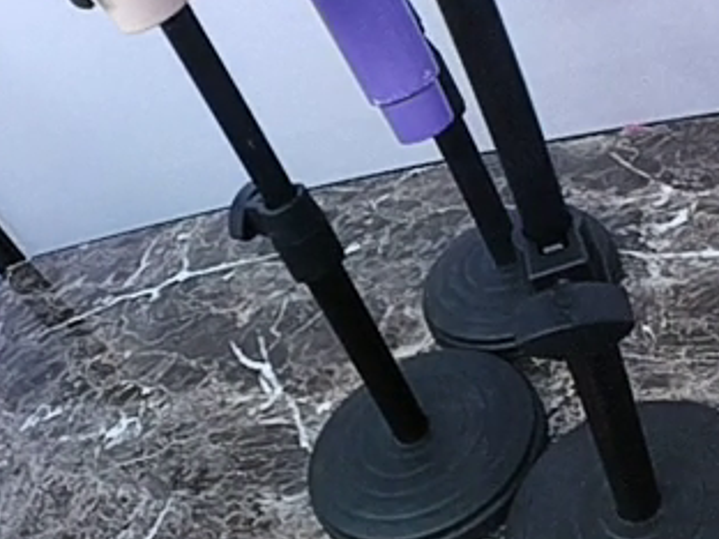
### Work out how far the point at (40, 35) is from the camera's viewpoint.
648 mm

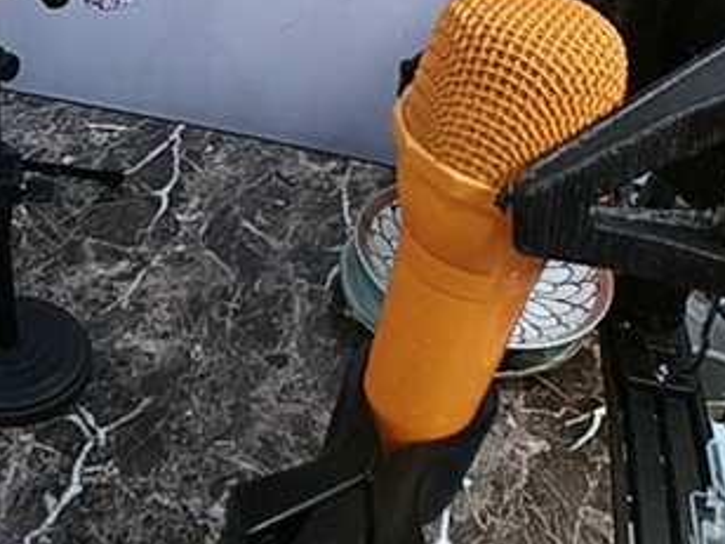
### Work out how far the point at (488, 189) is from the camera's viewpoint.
152 mm

